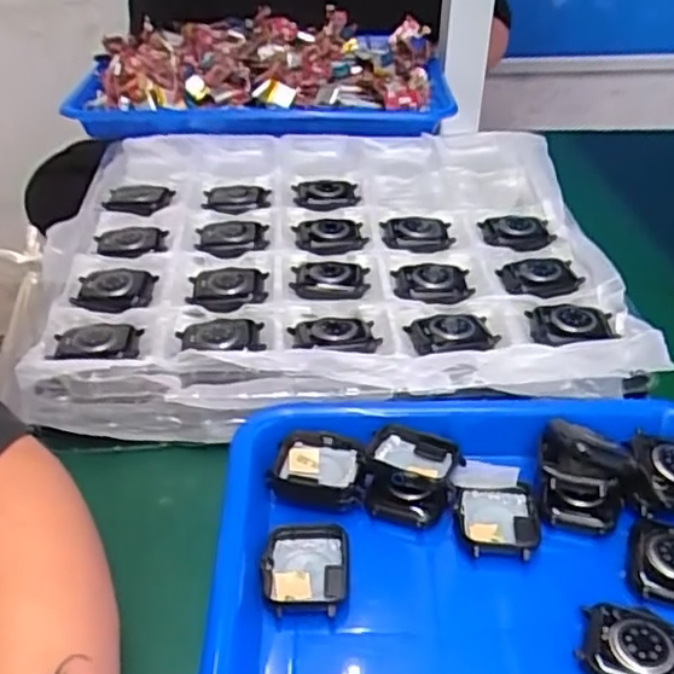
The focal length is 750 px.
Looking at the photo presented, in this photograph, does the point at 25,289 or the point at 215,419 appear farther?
the point at 25,289

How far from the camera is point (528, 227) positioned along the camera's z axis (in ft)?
1.684

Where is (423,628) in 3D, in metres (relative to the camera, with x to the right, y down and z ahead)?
(0.037, 0.125, 0.316)

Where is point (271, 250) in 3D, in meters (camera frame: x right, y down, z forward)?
(-0.043, -0.056, 0.492)

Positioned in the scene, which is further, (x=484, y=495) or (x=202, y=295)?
(x=202, y=295)

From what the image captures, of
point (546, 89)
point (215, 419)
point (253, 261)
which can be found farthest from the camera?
point (546, 89)

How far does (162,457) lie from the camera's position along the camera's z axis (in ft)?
1.318

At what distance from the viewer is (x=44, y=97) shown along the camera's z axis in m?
1.169

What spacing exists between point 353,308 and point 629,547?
0.197 metres

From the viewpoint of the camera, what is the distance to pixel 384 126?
25.39 inches

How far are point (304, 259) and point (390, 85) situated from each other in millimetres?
248

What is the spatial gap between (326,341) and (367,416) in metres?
0.049

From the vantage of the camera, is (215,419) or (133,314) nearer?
(215,419)

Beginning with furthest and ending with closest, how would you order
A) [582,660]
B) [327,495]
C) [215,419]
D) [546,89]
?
[546,89] → [215,419] → [327,495] → [582,660]

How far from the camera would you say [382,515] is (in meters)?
0.359

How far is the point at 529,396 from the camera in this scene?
0.400 meters

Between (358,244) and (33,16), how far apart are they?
2.841ft

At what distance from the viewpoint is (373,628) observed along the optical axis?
0.314 meters

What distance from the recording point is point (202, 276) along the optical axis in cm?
47.4

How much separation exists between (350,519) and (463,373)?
3.81 inches

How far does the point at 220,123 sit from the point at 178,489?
1.197 ft

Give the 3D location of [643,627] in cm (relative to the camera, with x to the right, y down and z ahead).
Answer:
(12.5, 11.9, 30.0)

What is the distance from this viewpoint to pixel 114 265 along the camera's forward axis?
0.479 metres
